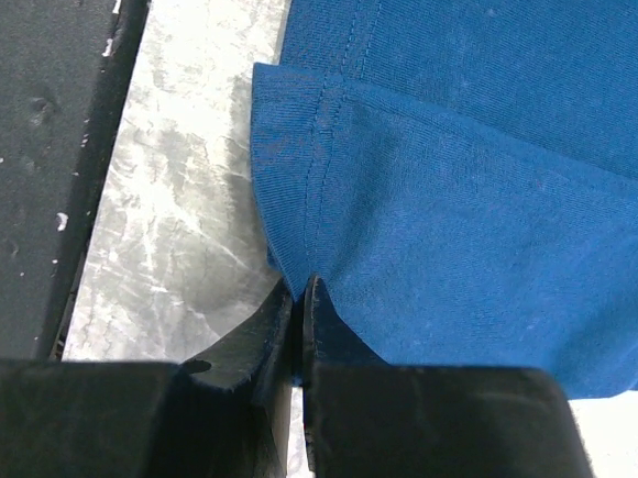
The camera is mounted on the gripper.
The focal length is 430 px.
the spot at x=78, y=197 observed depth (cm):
12.7
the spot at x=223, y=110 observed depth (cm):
12.8
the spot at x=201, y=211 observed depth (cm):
13.7
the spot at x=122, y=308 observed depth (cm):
14.3
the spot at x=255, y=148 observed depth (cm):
13.1
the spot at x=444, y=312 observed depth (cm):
16.6
